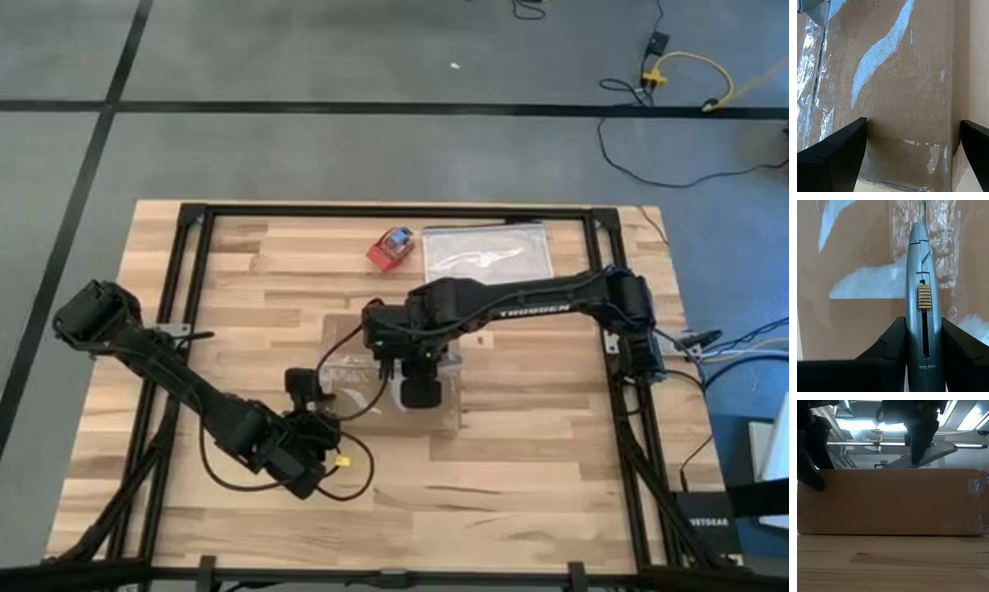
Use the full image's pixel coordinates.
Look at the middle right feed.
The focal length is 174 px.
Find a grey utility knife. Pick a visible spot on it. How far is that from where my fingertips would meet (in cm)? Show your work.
Where the fingertips would meet: at (922, 326), depth ≈ 10.9 cm
Grey utility knife: at (922, 296), depth ≈ 8.6 cm
Forward = object depth - fingertip depth = 8.6 - 10.9 = -2.3 cm
Right of the fingertips ≈ -0.2 cm
Down from the fingertips ≈ -1.9 cm
Straight-line distance = √(forward² + right² + down²) = √((-2.3)² + (-0.2)² + (-1.9)²) = 3.0 cm
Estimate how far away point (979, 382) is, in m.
0.054
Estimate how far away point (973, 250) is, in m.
0.130
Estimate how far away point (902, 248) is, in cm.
13.3
